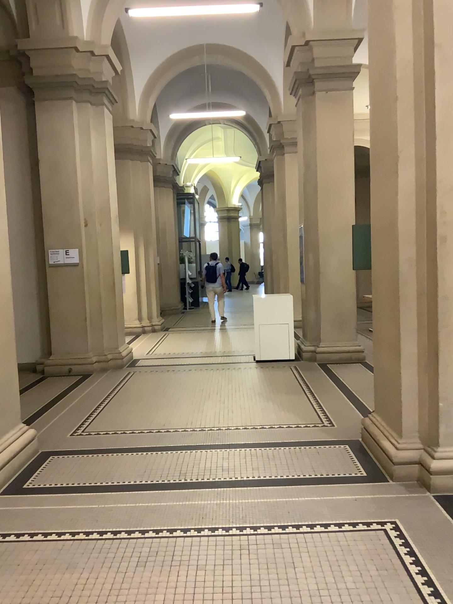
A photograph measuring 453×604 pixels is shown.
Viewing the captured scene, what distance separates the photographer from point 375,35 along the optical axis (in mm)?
3471

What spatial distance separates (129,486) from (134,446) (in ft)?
2.51

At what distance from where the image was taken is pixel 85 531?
114 inches

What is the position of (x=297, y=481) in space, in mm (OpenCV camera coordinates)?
(493, 1277, 3451)

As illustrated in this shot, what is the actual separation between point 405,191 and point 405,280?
604 millimetres

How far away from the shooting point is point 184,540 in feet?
9.05

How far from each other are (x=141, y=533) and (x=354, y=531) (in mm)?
1190

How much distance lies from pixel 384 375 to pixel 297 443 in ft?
3.06

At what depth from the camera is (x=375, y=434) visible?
380 centimetres

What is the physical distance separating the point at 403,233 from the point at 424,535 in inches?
73.1

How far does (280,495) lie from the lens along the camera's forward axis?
325 centimetres

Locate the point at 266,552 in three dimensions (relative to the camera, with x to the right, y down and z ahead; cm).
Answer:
(21, 134, 262)

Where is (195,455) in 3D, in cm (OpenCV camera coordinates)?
(-24, 127, 399)

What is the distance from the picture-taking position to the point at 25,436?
4.04 m

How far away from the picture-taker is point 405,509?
3004mm

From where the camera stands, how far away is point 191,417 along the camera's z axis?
16.1 ft

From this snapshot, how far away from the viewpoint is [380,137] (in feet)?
11.7
